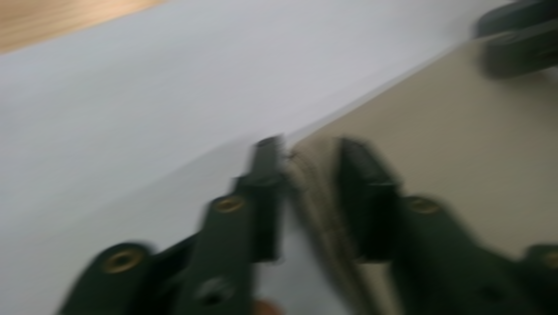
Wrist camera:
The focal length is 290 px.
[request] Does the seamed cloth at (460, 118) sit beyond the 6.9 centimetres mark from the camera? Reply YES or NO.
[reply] YES
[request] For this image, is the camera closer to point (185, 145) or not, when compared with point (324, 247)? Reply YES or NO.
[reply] NO
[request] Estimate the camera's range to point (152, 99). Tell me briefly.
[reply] Roughly 11.8 centimetres from the viewpoint.
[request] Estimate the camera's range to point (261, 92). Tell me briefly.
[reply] The depth is 13.0 centimetres.
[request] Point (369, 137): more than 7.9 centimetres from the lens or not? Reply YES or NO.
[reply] YES
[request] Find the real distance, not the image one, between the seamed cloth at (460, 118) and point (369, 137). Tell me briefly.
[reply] That's roughly 5.6 centimetres.
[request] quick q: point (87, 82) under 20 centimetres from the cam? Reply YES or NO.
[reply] YES
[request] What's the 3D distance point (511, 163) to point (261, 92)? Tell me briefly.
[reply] Just about 11.8 centimetres.
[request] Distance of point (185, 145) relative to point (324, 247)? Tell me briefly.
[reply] roughly 6.5 centimetres
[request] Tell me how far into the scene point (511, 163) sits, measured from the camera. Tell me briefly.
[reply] Roughly 12.8 centimetres from the viewpoint.
